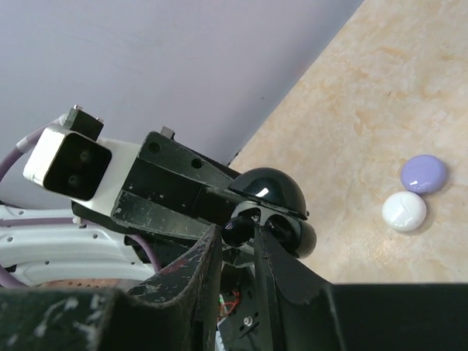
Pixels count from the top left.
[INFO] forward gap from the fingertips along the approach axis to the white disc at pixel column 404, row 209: 13 centimeters
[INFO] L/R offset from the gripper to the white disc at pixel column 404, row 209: right: 19 centimeters
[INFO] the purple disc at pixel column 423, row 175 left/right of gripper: right
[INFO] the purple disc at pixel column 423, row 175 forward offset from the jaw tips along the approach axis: 16 centimeters
